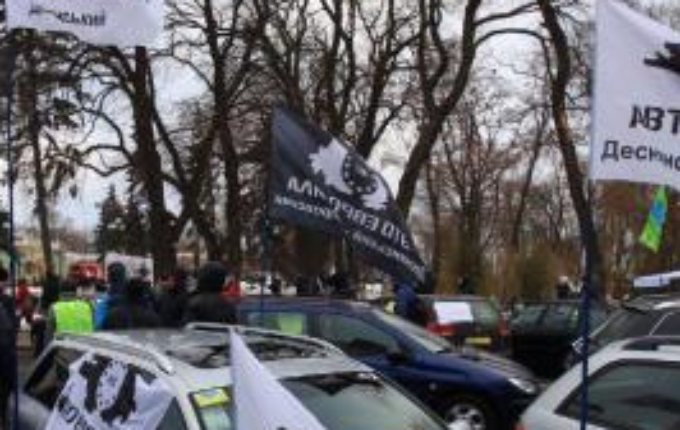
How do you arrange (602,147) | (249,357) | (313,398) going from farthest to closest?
(602,147), (313,398), (249,357)

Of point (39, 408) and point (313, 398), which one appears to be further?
point (39, 408)

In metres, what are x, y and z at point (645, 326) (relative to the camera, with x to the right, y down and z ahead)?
(2.93, 1.12, 8.14)

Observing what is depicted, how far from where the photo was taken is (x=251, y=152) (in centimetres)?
2406

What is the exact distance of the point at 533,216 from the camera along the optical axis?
60.4 metres

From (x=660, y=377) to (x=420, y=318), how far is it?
700 cm

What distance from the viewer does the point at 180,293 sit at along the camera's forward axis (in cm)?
1040

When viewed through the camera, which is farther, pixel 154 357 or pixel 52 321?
pixel 52 321

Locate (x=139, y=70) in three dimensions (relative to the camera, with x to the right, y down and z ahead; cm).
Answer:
(-502, -353, 1983)

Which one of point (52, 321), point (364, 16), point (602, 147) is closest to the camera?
point (602, 147)

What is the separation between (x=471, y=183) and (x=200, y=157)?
2485cm

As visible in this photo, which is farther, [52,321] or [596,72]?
[52,321]

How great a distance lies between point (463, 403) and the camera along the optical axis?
8.43 metres

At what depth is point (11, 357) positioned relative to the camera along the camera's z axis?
6049 millimetres

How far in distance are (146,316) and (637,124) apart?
511 centimetres

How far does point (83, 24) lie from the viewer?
21.6 ft

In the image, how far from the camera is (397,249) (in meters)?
6.93

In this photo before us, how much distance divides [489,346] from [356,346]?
546 cm

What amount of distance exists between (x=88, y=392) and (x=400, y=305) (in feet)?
25.6

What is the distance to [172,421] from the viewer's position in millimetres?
3552

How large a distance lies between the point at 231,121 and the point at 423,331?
1634 centimetres

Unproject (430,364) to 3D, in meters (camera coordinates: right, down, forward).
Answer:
(0.94, 1.60, 8.50)

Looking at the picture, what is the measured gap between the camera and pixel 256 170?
27.9m
